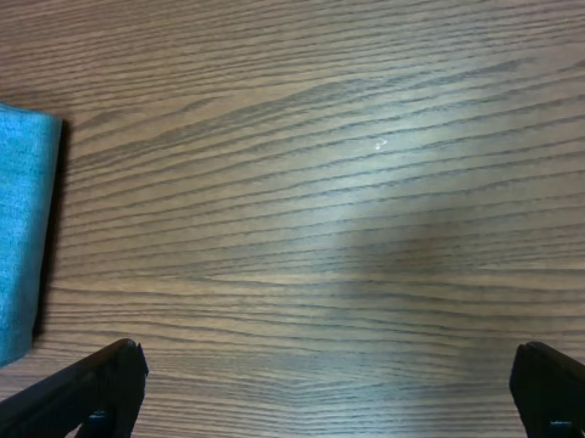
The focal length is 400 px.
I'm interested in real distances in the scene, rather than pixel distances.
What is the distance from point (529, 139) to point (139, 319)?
28.4 cm

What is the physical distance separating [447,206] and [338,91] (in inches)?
3.83

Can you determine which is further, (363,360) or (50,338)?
(50,338)

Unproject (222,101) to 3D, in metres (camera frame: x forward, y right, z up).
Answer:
(0.264, -0.045, 0.077)

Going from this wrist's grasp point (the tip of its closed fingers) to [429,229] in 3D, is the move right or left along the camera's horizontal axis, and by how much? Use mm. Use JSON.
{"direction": "right", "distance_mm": 75}

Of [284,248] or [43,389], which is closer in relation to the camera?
[43,389]

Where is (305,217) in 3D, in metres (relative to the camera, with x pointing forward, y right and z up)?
(0.255, 0.009, 0.001)

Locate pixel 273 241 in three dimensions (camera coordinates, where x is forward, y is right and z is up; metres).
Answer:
(0.262, -0.012, -0.015)

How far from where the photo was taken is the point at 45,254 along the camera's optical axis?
0.31 m

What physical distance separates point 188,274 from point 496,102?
226 millimetres

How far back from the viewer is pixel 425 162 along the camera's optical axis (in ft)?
0.76

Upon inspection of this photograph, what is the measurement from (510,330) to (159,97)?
27.1 centimetres

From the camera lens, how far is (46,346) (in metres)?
0.32

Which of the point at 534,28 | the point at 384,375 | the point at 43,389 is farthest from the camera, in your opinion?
the point at 384,375

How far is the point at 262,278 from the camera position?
267 mm

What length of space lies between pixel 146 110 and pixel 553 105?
25.7 centimetres

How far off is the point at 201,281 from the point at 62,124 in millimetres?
153

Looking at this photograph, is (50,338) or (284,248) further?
(50,338)

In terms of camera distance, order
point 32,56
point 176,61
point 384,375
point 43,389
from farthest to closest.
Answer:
point 32,56, point 176,61, point 384,375, point 43,389

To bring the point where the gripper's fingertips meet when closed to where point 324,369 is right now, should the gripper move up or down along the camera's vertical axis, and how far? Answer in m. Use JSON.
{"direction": "down", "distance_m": 0.065}

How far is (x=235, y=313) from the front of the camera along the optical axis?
27.4 centimetres

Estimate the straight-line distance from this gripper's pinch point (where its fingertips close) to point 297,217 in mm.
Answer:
166

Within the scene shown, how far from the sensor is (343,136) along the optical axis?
244 mm

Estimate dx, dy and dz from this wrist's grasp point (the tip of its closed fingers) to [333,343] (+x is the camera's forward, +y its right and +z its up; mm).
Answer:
(162, 19, -47)

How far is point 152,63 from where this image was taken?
276mm

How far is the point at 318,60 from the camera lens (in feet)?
0.80

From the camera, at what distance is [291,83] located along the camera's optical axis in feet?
0.82
